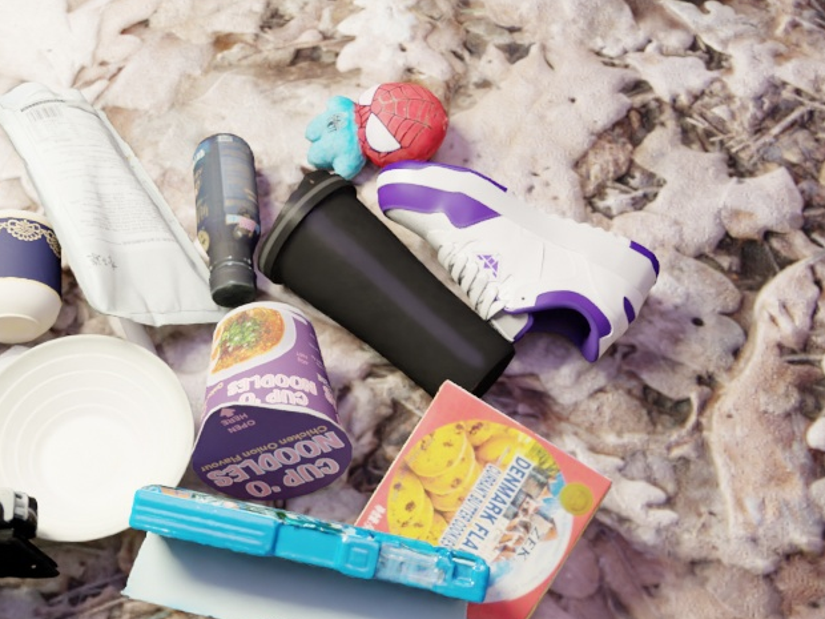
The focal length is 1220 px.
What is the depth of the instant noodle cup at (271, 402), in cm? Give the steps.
Opposite edges: (266, 300), (266, 503)
True size parallel to the image plane ≈ 15.9 cm
Apparent size = 503 - 300 = 203 px
Distance from the camera = focal length · true size / apparent size = 1220 · 15.9 / 203 = 95.6 cm
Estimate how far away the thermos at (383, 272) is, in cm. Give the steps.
Opposite edges: (282, 209), (506, 368)
True size parallel to the image plane ≈ 22.5 cm
Apparent size = √((506 - 282)² + (368 - 209)²) = 275 px
Distance from the camera = focal length · true size / apparent size = 1220 · 22.5 / 275 = 99.8 cm
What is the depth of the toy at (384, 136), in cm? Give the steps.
Opposite edges: (307, 152), (448, 117)
True size parallel to the image plane ≈ 13.2 cm
Apparent size = √((448 - 307)² + (152 - 117)²) = 145 px
Distance from the camera = focal length · true size / apparent size = 1220 · 13.2 / 145 = 111.1 cm
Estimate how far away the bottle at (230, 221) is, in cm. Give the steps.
Opposite edges: (222, 133), (233, 308)
True size parallel to the image plane ≈ 15.2 cm
Apparent size = √((233 - 222)² + (308 - 133)²) = 175 px
Distance from the camera = focal length · true size / apparent size = 1220 · 15.2 / 175 = 106.0 cm
